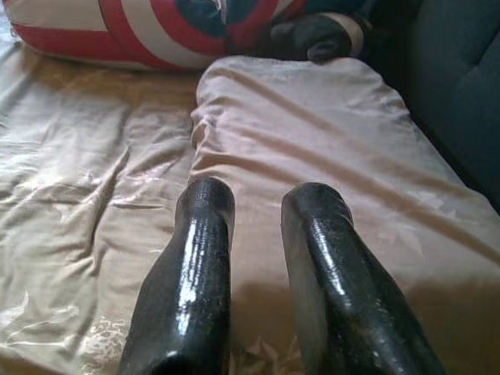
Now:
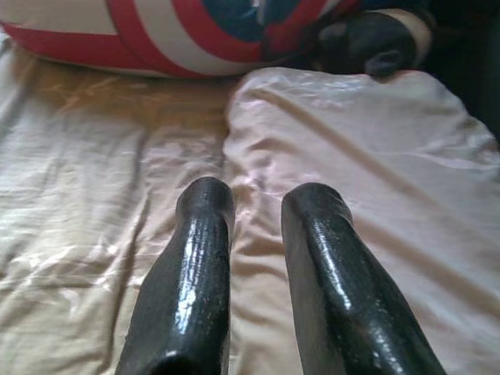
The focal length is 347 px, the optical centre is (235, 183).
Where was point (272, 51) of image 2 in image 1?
[234, 45]
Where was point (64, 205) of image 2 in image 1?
[60, 153]
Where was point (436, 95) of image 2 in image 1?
[361, 72]
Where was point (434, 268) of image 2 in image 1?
[336, 168]
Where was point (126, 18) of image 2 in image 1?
[115, 17]
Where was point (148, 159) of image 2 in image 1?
[130, 125]
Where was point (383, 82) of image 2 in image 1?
[321, 64]
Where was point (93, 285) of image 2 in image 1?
[80, 202]
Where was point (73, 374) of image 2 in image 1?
[61, 257]
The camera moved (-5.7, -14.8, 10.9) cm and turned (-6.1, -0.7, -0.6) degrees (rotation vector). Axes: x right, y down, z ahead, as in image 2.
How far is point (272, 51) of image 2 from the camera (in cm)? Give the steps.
Same point in image 1: (234, 45)
Lens distortion: small
With the camera's turn undone = (234, 45) rotated by (6.1, 0.7, 0.6) degrees = (240, 0)
Parallax in y = 0 - 51 = -51 px
Pixels from centre = 0 - 183 = -183 px
Depth = (focal length * move down - pixels from centre * move ahead) / parallax = (347 * (-14.8) - (-183) * 10.9) / (-51) = (-5135.6 - (-1994.7)) / (-51) = -3140.9 / (-51) = 61.6 cm
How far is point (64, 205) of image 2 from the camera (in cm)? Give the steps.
Same point in image 1: (60, 153)
Lens distortion: small
With the camera's turn undone = (60, 153) rotated by (6.1, 0.7, 0.6) degrees = (63, 114)
Parallax in y = 114 - 205 = -91 px
Pixels from centre = 114 - 183 = -69 px
Depth = (focal length * move down - pixels from centre * move ahead) / parallax = (347 * (-14.8) - (-69) * 10.9) / (-91) = (-5135.6 - (-752.1)) / (-91) = -4383.5 / (-91) = 48.2 cm
